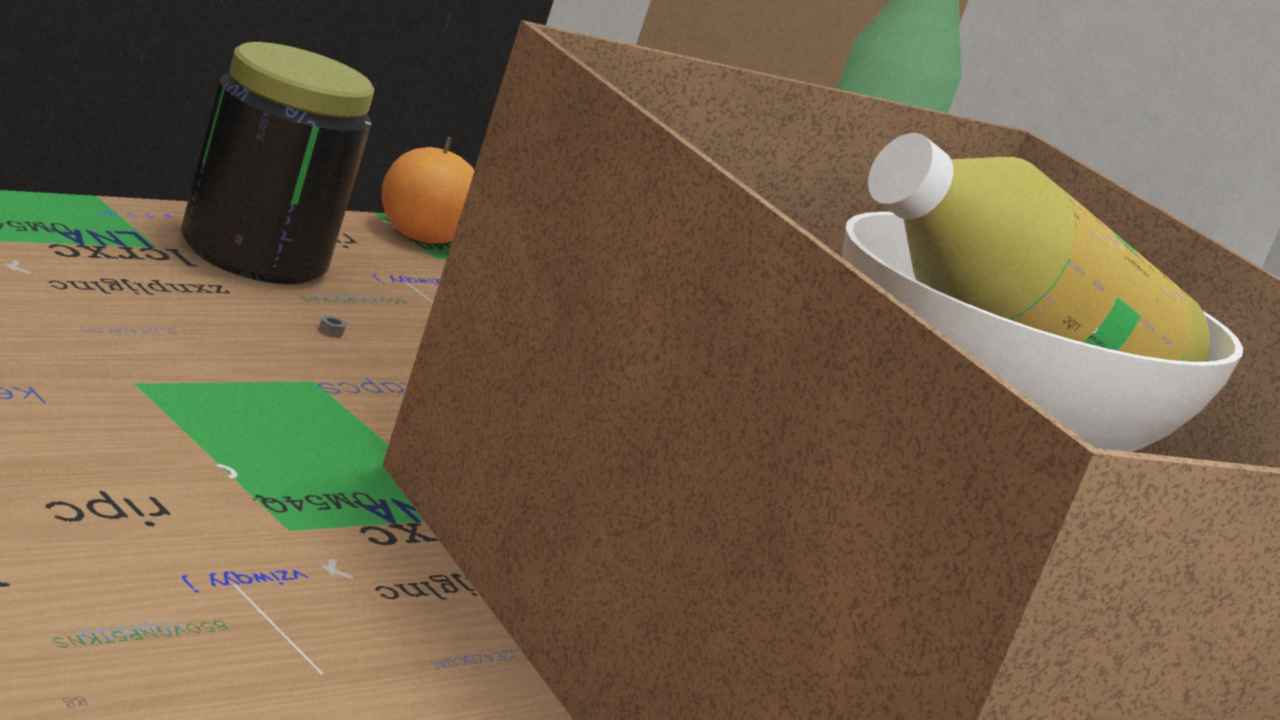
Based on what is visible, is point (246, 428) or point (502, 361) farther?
point (246, 428)

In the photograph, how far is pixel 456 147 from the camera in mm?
1724

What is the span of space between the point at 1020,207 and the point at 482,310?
0.25 meters

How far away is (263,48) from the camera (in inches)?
45.32

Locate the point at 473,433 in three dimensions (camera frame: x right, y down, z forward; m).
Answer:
(-0.072, 0.032, 0.905)

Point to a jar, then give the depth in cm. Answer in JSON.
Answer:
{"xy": [278, 164], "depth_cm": 111.9}

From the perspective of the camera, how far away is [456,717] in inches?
30.96

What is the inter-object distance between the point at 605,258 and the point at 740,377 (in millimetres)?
109

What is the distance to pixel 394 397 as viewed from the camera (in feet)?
3.47

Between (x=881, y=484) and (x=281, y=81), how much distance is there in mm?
545

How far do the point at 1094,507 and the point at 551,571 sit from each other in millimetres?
290

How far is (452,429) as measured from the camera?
92.1cm

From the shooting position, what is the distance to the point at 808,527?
2.301 ft

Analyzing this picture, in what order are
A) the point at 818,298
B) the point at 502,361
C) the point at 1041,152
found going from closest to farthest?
the point at 818,298 < the point at 502,361 < the point at 1041,152

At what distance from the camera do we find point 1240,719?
68.6cm

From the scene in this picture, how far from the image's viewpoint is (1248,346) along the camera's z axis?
92.9 cm

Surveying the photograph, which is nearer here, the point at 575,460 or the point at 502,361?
the point at 575,460

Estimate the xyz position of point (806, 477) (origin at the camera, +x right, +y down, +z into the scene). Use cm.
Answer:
(5.6, 4.0, 70.5)

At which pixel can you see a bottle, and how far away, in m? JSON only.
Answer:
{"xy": [1031, 253], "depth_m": 0.789}
